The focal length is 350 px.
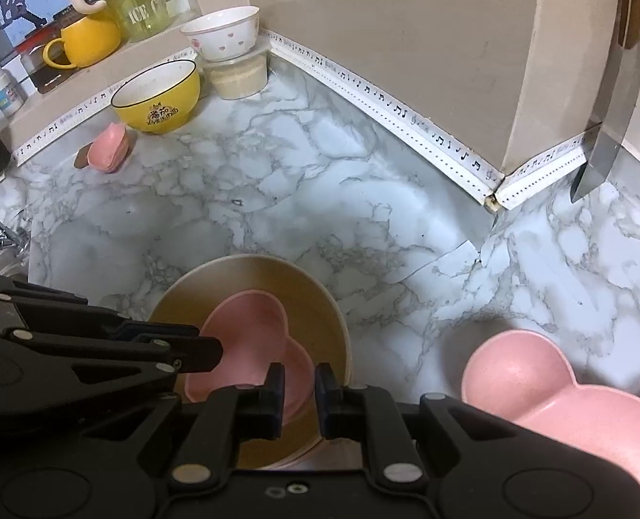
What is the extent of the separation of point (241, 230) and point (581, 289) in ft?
1.05

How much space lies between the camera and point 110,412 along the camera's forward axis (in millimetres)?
76

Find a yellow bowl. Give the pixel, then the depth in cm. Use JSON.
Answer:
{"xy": [156, 99], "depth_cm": 38.5}

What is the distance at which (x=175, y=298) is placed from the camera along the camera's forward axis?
0.603ft

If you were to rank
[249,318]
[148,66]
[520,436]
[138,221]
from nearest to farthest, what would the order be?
[520,436] → [249,318] → [138,221] → [148,66]

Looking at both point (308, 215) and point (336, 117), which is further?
point (336, 117)

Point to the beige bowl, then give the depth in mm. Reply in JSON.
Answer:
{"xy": [306, 291], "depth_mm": 165}

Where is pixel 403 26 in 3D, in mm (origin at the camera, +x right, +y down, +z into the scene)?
(69, -189, 239)

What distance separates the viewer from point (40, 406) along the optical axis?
0.06m

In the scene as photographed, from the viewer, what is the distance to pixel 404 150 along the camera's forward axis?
319mm

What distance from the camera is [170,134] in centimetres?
45.3

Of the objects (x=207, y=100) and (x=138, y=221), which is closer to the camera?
(x=138, y=221)

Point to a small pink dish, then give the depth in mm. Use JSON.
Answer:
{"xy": [109, 147], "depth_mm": 418}

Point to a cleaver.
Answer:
(610,118)

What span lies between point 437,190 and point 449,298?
0.318 feet

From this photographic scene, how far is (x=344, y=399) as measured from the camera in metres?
0.10

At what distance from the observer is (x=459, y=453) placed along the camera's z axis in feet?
0.20

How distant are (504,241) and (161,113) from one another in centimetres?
41.9

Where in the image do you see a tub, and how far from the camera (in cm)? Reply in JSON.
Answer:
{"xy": [239, 81], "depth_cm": 45.8}

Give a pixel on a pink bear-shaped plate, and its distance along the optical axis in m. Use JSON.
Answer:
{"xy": [561, 402], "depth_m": 0.168}

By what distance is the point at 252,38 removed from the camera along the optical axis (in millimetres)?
417

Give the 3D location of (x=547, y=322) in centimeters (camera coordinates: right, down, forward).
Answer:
(18.6, 4.7, 24.6)

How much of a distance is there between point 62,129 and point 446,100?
542mm
